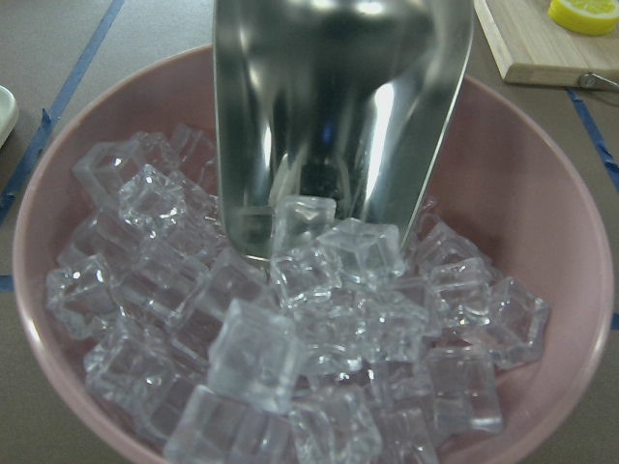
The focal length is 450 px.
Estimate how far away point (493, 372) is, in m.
0.164
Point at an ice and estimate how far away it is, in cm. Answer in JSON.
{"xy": [256, 353], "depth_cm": 14.5}
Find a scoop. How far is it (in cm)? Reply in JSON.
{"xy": [336, 91], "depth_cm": 18.4}
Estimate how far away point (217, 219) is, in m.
0.187
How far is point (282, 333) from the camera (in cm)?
15.1
